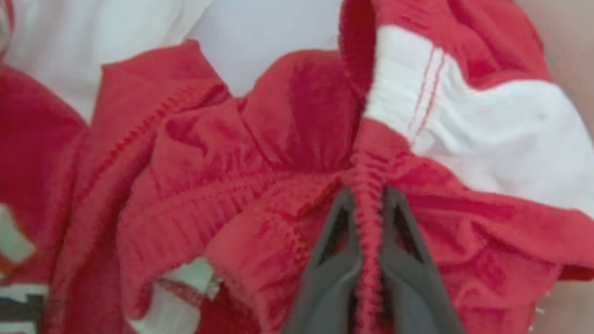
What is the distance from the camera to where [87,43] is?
0.145 metres

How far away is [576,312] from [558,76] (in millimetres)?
73

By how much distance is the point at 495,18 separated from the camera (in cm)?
10.6

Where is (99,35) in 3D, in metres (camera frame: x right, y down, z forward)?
(-0.065, -0.044, 0.147)

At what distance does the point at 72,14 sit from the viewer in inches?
5.61

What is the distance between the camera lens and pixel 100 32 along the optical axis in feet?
0.484

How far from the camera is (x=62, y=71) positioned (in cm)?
13.9

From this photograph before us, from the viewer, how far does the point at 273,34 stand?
0.569 feet

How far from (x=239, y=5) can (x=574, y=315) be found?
0.161m

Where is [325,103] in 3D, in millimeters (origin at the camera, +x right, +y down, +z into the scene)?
(8, -18, 120)

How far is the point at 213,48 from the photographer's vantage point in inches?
6.68

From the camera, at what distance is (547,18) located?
0.116m

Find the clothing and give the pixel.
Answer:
(294, 124)
